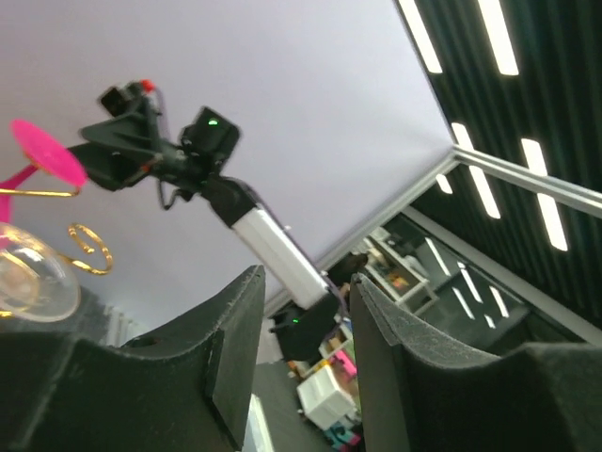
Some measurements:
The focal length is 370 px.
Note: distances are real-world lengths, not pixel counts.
distance from pixel (324, 393) to pixel (36, 284) is roughly 3.82 m
Between pixel (586, 231) and pixel (393, 235), the nearer to the camera turns out to be pixel (586, 231).
Measured from the camera, the closer of pixel (492, 18) and pixel (48, 390) is pixel (48, 390).
The camera is separated from pixel (324, 393) by 3.65 m.
The z-distance from the camera to pixel (330, 24) is 0.75 m.
The camera's distance to pixel (36, 284) comes out to 0.20 m.
Pixel (586, 231) and pixel (492, 18) are 1.74 m apart.
